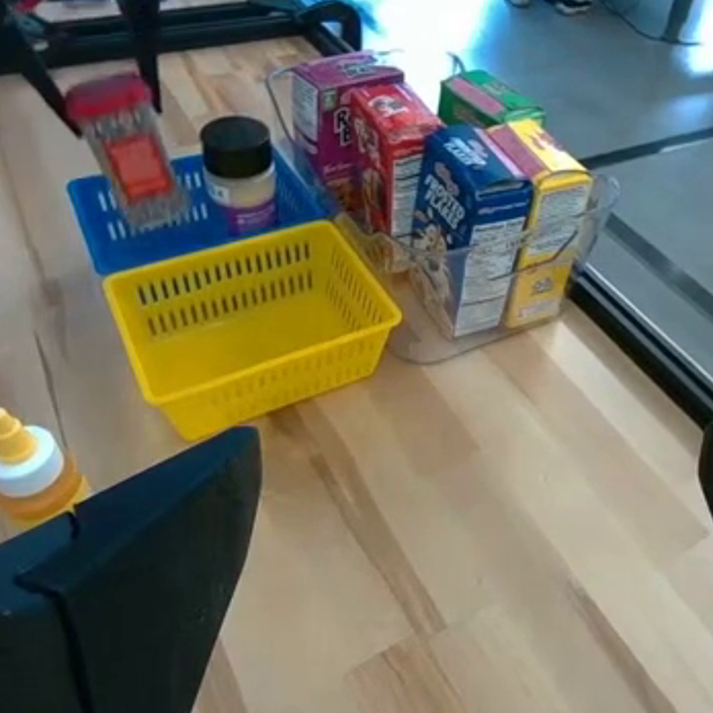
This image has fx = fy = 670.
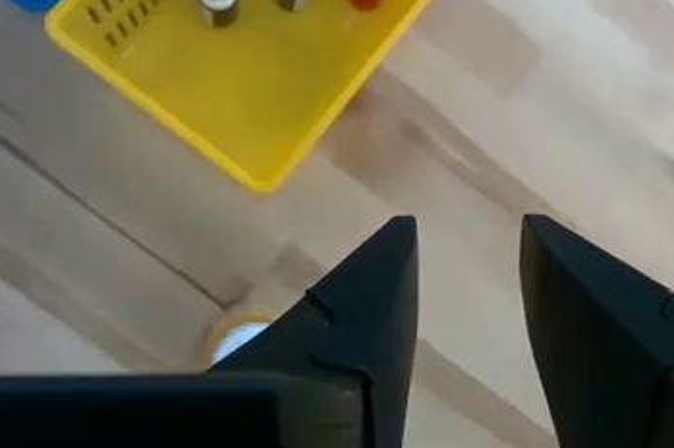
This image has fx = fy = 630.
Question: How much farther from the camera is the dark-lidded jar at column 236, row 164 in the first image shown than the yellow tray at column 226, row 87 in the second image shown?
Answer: 10.8 cm

